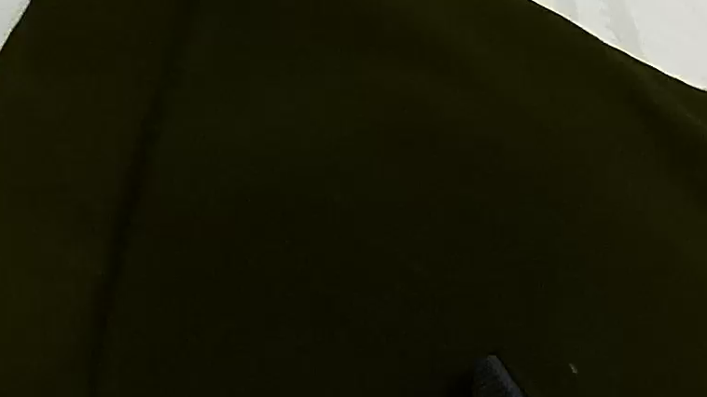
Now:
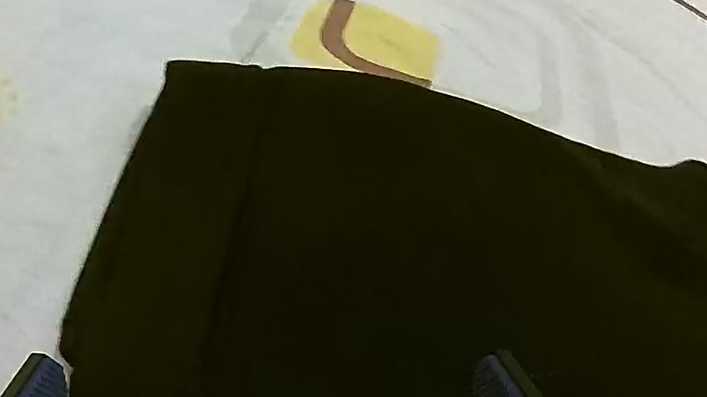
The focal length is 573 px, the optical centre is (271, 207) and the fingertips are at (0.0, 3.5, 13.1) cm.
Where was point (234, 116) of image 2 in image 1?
out of view
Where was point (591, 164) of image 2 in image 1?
[633, 72]
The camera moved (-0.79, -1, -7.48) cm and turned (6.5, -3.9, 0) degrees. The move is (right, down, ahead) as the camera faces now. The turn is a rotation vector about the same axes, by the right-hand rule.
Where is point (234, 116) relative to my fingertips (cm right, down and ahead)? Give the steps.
In image 1: out of view, so can't triangulate
Estimated depth ≈ 24.2 cm
Right of the camera = (x − centre x) × depth / focal length = (234 − 271) × 24.2 / 573 = -1.6 cm
Down from the camera = (y − centre y) × depth / focal length = (116 − 207) × 24.2 / 573 = -3.8 cm
From the fingertips = (right, down, depth) − fingertips = (-1.6, -3.8, 24.2) − (0.0, 3.5, 13.1) = (-1.6, -7.3, 11.1) cm
If I closed now, would that point be between the fingertips? no
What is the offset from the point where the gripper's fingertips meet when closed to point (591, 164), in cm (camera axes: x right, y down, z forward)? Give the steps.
In image 1: (633, 72)
Lens distortion: too large to triangulate
Estimated depth ≈ 25.4 cm
Right of the camera ≈ 16.0 cm
Down from the camera ≈ -2.2 cm
From the fingertips = (right, down, depth) − fingertips = (16.0, -2.2, 25.4) − (0.0, 3.5, 13.1) = (16.0, -5.7, 12.3) cm
If I closed now, would that point be between the fingertips? no
